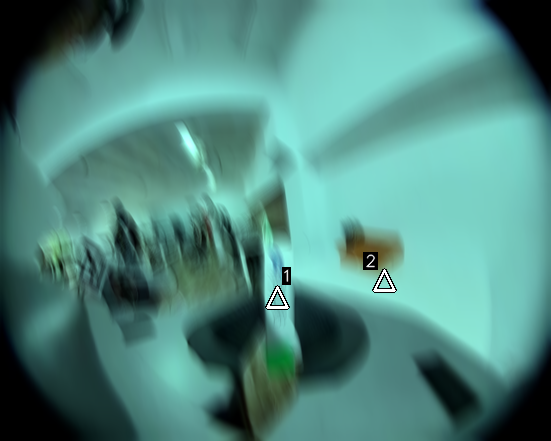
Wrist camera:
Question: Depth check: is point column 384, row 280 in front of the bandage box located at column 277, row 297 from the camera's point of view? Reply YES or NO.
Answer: NO

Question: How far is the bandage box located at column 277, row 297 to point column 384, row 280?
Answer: 0.537 meters

